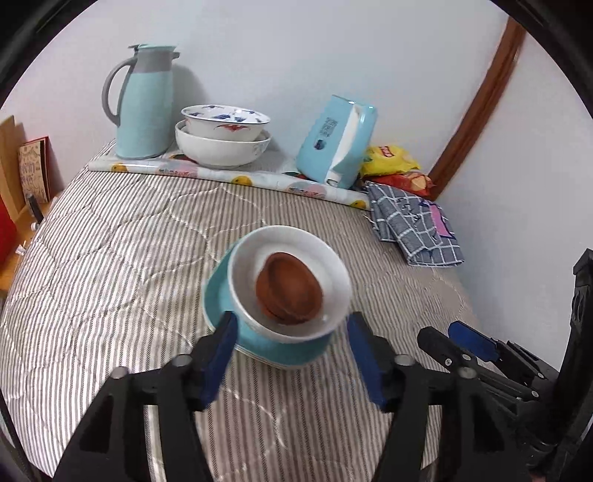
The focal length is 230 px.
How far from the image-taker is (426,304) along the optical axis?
1.209 ft

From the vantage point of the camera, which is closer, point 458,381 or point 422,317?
point 458,381

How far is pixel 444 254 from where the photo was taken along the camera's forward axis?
463mm

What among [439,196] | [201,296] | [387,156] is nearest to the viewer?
[201,296]

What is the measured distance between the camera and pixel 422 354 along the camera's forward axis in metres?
0.290

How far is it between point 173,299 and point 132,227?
137 millimetres

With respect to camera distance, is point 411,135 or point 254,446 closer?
point 254,446

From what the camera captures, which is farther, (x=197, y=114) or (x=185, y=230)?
(x=197, y=114)

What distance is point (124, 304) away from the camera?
0.204m

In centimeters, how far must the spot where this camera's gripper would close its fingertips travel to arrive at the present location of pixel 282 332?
7.2

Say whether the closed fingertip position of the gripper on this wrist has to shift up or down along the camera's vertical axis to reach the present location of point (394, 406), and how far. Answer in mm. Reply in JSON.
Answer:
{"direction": "down", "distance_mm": 20}

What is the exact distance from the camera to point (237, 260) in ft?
0.664

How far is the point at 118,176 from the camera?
314 mm

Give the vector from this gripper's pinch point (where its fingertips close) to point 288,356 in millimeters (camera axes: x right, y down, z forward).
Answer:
(-4, 59, 71)

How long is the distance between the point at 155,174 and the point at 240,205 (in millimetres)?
180

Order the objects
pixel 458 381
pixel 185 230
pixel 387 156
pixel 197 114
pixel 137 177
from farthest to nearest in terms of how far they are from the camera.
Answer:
1. pixel 387 156
2. pixel 197 114
3. pixel 137 177
4. pixel 185 230
5. pixel 458 381

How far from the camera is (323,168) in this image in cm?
44.6

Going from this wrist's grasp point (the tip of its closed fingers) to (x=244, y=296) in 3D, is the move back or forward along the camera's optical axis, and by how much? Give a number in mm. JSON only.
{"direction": "forward", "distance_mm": 62}

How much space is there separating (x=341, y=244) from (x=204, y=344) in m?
0.329

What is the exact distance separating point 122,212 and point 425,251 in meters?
0.594

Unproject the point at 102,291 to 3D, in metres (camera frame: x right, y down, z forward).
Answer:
(-0.227, 0.041, 0.199)

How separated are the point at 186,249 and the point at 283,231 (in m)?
0.137

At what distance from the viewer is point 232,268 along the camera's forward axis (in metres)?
0.194

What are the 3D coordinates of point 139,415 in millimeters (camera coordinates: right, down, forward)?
(-55, 57, 53)

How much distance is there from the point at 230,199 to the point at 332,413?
349 millimetres

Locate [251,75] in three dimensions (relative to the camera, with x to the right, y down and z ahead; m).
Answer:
(-0.092, -0.411, 0.384)

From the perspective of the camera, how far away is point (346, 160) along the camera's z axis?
1.255ft
